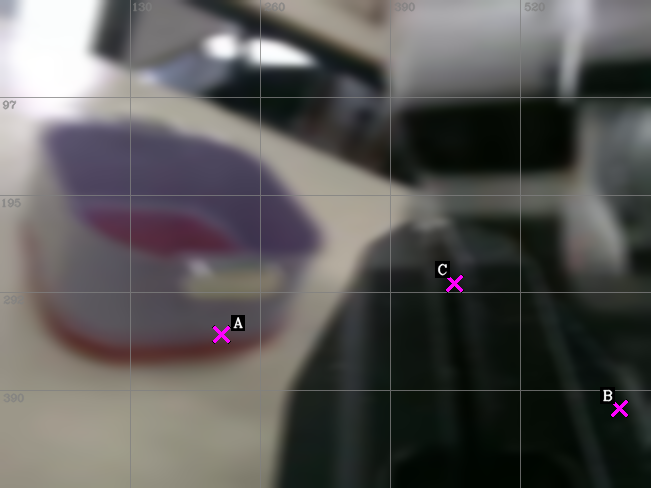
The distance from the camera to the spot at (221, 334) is 38.7cm.
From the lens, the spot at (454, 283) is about 7.3cm away.
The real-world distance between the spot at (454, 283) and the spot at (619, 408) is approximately 2.1cm.
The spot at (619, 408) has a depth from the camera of 6.3cm.
